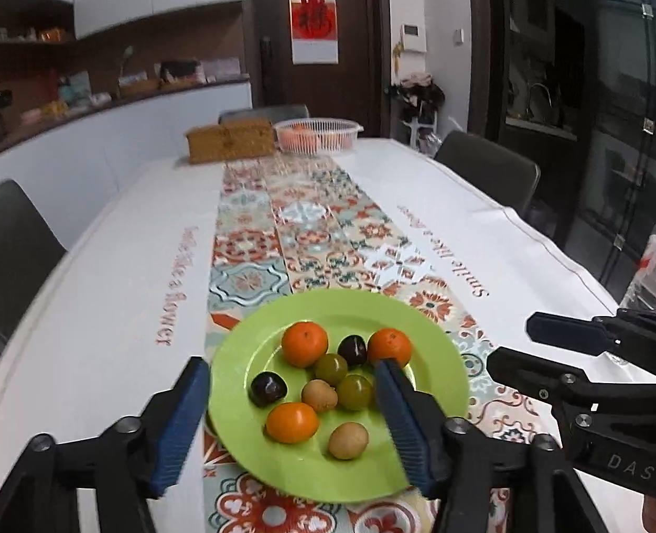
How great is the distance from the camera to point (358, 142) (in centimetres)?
105.2

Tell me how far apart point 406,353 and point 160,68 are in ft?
7.029

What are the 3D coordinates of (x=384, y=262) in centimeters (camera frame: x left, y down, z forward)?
(-7.6, -0.6, 43.2)

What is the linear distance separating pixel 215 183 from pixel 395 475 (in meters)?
0.700

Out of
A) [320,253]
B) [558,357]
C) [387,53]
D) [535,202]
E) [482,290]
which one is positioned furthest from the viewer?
[535,202]

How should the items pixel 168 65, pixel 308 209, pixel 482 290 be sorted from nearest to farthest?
pixel 482 290 < pixel 308 209 < pixel 168 65

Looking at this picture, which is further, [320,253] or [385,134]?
[385,134]

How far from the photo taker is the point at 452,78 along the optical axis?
1.715 m

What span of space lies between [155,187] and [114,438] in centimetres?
79.4

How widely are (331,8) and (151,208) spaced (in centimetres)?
212.5

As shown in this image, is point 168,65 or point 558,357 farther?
point 168,65

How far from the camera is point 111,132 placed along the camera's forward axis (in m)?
1.453

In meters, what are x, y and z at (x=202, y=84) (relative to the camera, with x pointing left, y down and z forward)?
(0.683, -1.056, 1.529)

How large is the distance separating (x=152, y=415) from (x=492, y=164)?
81.5 cm

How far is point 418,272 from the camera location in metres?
0.415

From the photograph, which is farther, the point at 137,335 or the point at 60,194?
the point at 60,194

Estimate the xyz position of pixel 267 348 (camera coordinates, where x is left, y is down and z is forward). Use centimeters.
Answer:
(5.5, 7.5, 28.6)

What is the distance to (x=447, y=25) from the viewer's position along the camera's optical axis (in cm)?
156.4

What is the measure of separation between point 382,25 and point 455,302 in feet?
7.326

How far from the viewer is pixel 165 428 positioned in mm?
72

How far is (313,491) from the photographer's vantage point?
0.171 m

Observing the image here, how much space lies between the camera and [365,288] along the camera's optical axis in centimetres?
38.2

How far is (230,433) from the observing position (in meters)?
0.204
